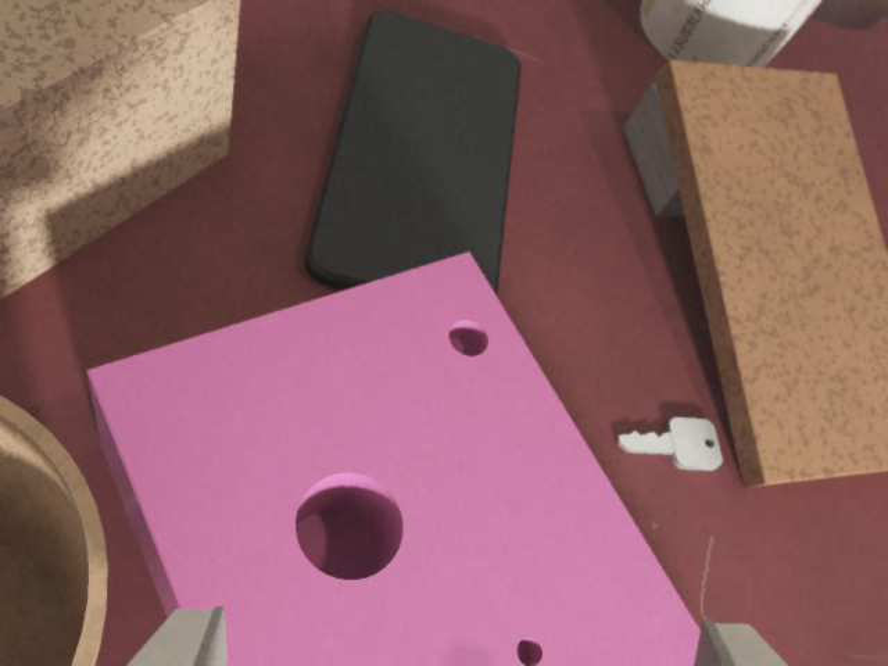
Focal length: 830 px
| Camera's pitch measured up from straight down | 34° |
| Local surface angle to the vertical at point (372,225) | 90° |
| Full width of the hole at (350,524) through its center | 0.026 m |
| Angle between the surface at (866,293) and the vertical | 77° |
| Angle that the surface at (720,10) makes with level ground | 88° |
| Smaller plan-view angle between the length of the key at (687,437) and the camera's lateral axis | 4° |
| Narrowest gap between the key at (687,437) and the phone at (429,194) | 0.063 m |
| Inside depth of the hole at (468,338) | 0.010 m |
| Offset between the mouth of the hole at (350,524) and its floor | 0.032 m |
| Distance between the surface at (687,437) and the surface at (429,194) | 0.131 m |
